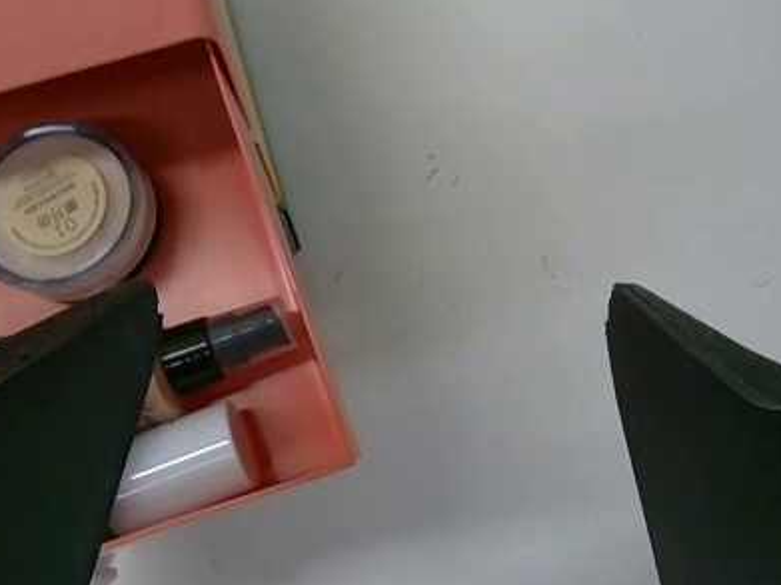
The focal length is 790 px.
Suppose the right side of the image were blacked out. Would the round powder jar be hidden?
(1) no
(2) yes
1
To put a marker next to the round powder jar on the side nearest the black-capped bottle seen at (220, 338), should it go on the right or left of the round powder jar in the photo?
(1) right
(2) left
1
